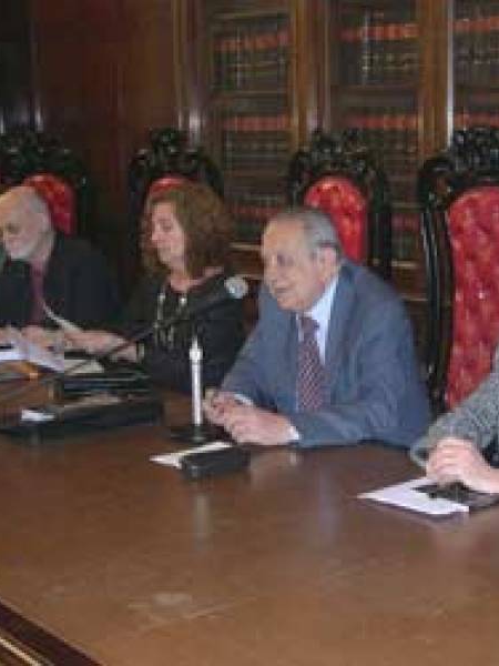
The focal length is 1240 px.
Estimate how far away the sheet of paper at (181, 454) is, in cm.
232.2
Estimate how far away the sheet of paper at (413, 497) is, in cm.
201.0
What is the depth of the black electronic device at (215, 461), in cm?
220.7
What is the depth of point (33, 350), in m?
3.305
